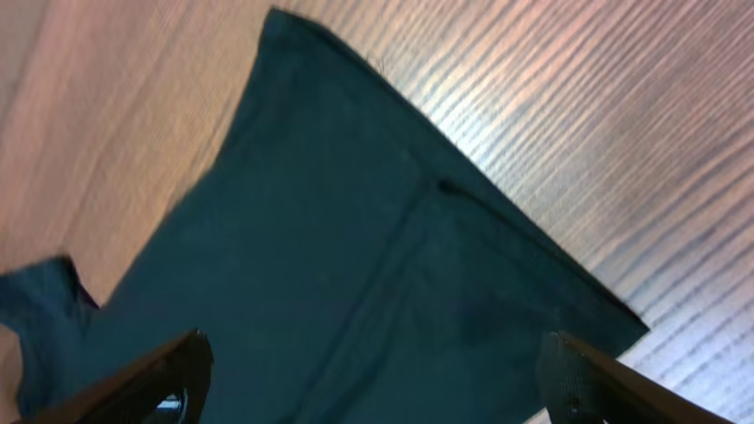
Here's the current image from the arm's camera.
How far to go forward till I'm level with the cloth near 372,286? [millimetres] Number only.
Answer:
165
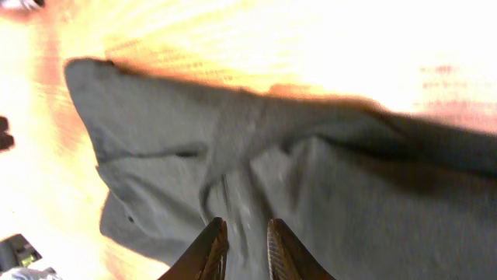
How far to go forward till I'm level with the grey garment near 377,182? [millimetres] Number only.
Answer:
40
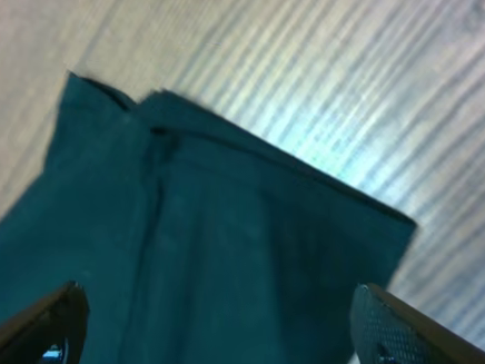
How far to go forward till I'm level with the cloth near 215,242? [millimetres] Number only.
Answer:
109
